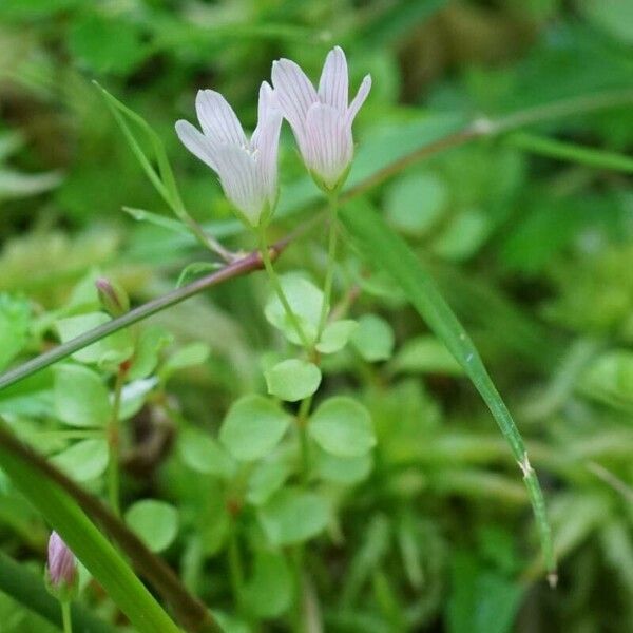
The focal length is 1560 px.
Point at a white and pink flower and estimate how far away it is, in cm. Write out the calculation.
Location: (238, 151)
Edges: (210, 90), (268, 218)
Size in pixels = sqrt((268 - 210)^2 + (218 - 90)^2) = 141 px
Real size: about 1.2 cm
Distance from the camera = focal length * real size / size in pixels = 1560 * 1.2 / 141 = 13.3 cm
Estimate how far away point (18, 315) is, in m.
0.158
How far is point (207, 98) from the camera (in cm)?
13.6
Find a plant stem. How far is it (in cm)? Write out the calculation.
Location: (115, 444)
Edges: (114, 513), (120, 366)
Size in pixels = sqrt((120 - 114)^2 + (513 - 366)^2) = 147 px
Real size: about 1.4 cm
Distance from the camera = focal length * real size / size in pixels = 1560 * 1.4 / 147 = 14.9 cm
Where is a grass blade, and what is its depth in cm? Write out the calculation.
Location: (448, 333)
Edges: (360, 200), (553, 580)
Size in pixels = sqrt((553 - 360)^2 + (580 - 200)^2) = 426 px
Real size: about 4.1 cm
Distance from the camera = focal length * real size / size in pixels = 1560 * 4.1 / 426 = 15.0 cm
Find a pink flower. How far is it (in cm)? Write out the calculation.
Location: (321, 115)
Edges: (292, 61), (336, 188)
Size in pixels = sqrt((336 - 292)^2 + (188 - 61)^2) = 134 px
Real size: about 1.2 cm
Distance from the camera = focal length * real size / size in pixels = 1560 * 1.2 / 134 = 14.0 cm
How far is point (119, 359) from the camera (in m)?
0.148
